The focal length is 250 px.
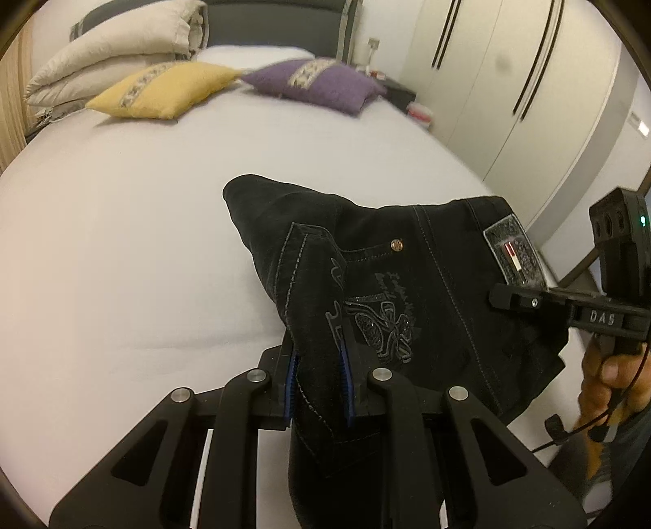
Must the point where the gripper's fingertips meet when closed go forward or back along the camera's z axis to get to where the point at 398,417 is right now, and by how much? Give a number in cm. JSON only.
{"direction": "back", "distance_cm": 7.2}

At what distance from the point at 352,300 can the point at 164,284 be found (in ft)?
0.637

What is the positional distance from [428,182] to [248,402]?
0.499 m

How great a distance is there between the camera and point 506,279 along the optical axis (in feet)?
0.564

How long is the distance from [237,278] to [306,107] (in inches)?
22.33

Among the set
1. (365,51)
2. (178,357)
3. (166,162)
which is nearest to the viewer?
(178,357)

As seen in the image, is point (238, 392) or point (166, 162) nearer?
point (238, 392)

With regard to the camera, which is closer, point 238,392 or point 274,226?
point 238,392

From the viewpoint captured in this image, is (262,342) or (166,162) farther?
(166,162)

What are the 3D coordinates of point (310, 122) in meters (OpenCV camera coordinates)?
(-0.023, -0.335, 0.522)

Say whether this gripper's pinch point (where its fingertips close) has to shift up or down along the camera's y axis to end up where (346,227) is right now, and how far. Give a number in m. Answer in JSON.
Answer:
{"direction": "up", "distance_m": 0.062}

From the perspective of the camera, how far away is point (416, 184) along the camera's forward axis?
17.02 inches

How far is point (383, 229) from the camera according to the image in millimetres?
181

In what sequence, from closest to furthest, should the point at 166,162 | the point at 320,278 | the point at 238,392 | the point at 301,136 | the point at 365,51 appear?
the point at 238,392, the point at 320,278, the point at 166,162, the point at 301,136, the point at 365,51

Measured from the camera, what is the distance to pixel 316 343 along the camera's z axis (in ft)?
0.360

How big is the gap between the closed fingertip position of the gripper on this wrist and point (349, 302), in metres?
0.032

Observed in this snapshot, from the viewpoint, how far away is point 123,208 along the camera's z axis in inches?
10.77

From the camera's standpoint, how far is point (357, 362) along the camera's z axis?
0.293 ft

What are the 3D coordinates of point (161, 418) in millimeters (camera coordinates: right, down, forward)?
(-46, 44, 53)

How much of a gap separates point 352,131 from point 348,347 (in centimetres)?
56.2

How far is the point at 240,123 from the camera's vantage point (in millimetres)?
468

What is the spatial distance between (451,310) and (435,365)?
0.141 ft

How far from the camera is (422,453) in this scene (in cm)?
4.5

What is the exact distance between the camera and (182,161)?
13.99 inches

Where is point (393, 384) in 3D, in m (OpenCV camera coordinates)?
(0.023, 0.038, 0.073)

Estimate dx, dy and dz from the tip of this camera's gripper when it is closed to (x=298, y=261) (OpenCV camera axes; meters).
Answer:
(-0.011, -0.037, 0.004)

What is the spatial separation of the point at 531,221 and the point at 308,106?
1.101 metres
